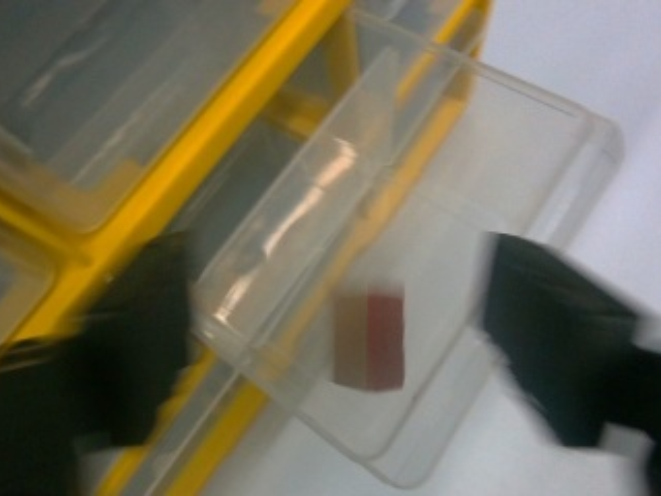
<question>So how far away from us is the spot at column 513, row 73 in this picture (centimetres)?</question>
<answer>38.0</answer>
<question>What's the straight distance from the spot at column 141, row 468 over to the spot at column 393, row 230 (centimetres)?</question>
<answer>22.7</answer>
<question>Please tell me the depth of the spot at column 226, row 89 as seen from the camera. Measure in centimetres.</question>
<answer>13.0</answer>
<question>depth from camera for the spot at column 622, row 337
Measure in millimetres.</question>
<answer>68</answer>
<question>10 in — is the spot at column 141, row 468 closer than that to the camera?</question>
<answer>yes</answer>
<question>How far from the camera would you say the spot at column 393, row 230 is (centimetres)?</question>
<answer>34.1</answer>
